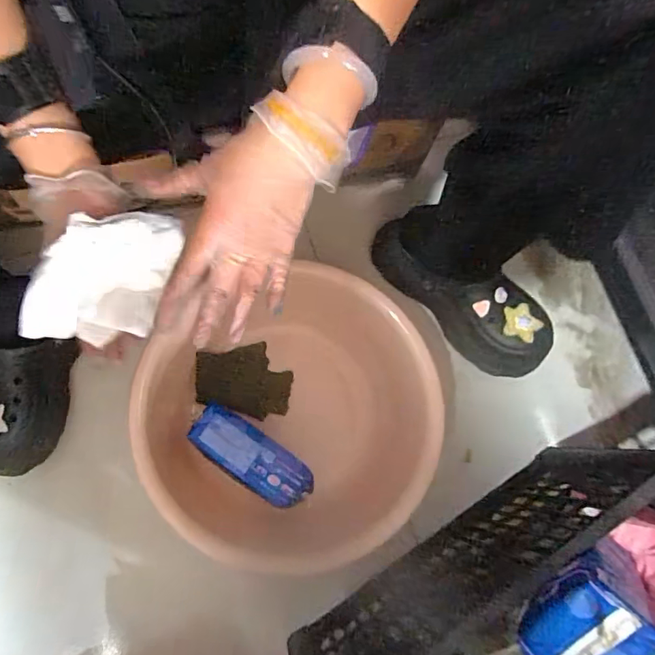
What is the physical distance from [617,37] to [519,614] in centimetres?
53.8

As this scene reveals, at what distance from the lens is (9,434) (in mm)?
531

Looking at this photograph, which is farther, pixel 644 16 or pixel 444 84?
pixel 444 84

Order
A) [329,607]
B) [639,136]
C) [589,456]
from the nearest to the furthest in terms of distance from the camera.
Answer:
1. [639,136]
2. [329,607]
3. [589,456]

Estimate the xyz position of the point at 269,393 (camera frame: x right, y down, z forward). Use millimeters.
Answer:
(-85, 92, 657)

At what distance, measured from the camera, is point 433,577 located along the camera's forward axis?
56.1 cm

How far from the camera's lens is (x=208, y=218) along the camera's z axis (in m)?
0.340

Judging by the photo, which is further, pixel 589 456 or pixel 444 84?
pixel 589 456

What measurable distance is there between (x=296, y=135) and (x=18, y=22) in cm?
21.3

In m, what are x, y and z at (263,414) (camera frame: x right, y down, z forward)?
(-0.092, 0.119, 0.646)

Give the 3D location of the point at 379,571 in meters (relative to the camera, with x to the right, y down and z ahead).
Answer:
(0.060, 0.311, 0.619)

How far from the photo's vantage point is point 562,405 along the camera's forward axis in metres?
0.724

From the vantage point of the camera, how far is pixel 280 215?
0.347m

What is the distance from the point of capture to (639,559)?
0.499m

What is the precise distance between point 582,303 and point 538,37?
370 millimetres

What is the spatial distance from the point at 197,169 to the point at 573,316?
617 millimetres

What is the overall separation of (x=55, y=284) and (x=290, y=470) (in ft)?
1.072

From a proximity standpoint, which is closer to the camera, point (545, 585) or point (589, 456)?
point (545, 585)

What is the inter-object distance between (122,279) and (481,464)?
525 millimetres

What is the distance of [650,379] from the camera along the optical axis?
2.505 ft

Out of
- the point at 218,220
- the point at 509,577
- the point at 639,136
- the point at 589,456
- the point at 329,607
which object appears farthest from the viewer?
the point at 589,456

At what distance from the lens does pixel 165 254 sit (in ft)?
1.384

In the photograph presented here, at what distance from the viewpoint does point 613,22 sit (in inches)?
20.33
